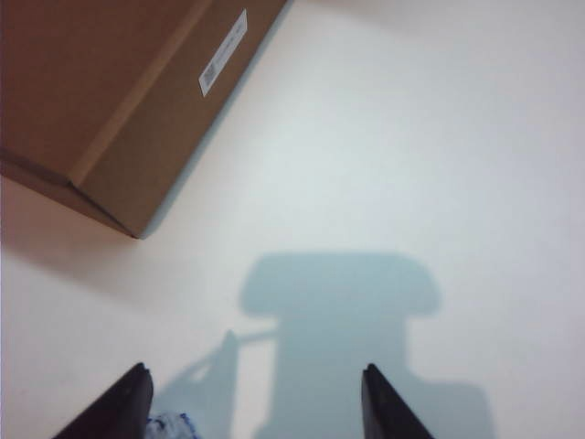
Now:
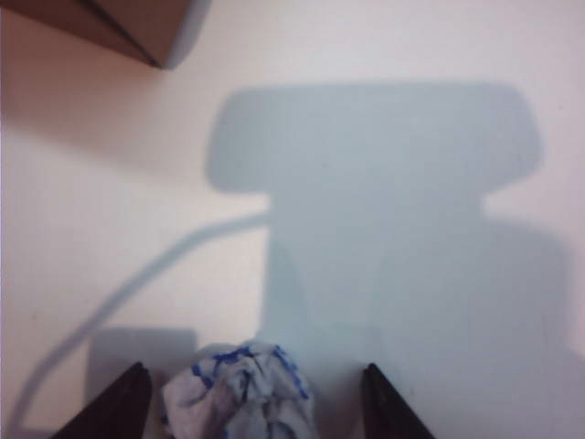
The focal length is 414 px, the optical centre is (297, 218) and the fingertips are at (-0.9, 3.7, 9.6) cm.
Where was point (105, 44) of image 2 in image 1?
[92, 217]
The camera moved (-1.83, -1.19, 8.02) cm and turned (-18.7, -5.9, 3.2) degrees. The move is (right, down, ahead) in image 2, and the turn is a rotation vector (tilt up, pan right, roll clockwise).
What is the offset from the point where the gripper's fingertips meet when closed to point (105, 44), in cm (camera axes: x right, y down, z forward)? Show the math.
In image 1: (92, 217)
Lens distortion: small
Corrected for the turn = (92, 217) rotated by (18.7, 5.9, -3.2) degrees = (131, 91)
Parallax in y = 91 - 44 = 47 px
Pixels from centre = 91 - 218 = -127 px
Depth = (focal length * move down - pixels from centre * move ahead) / parallax = (414 * (-1.19) - (-127) * 8.02) / 47 = (-492.66 - (-1018.54)) / 47 = 525.88 / 47 = 11.2 cm
Right of the camera = (x - centre x) * depth / focal length = (105 - 297) * 11.2 / 414 = -5.2 cm
Down from the camera = (y - centre y) * depth / focal length = (44 - 218) * 11.2 / 414 = -4.7 cm
Offset = (right, down, depth) - fingertips = (-5.2, -4.7, 11.2) - (-0.9, 3.7, 9.6) = (-4.3, -8.4, 1.6) cm
Would the fingertips close on that exact spot? no
